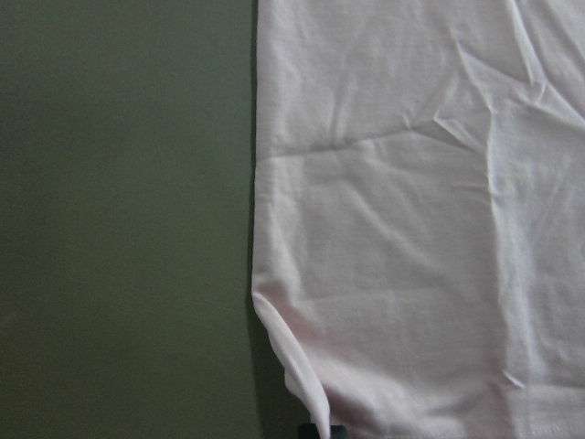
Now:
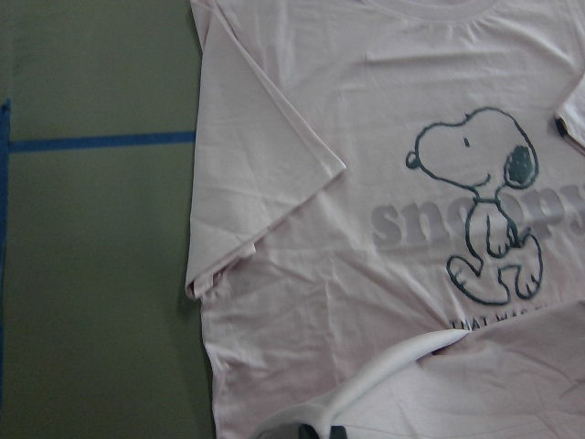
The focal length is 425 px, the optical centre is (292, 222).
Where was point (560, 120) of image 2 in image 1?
out of view
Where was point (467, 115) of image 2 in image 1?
out of view
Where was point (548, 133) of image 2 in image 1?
out of view
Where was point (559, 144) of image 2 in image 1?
out of view
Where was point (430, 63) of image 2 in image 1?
out of view
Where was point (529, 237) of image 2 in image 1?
out of view
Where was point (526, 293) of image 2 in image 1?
out of view
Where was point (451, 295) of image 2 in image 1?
out of view
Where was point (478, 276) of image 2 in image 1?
out of view
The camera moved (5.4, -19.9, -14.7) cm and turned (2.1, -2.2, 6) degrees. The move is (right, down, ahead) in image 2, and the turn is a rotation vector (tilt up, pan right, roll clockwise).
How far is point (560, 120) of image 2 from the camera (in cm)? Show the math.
Same point in image 1: out of view, so can't triangulate
Estimated depth ~ 39.4 cm
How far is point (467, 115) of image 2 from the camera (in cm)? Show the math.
Same point in image 1: out of view, so can't triangulate
Estimated depth ~ 38.8 cm
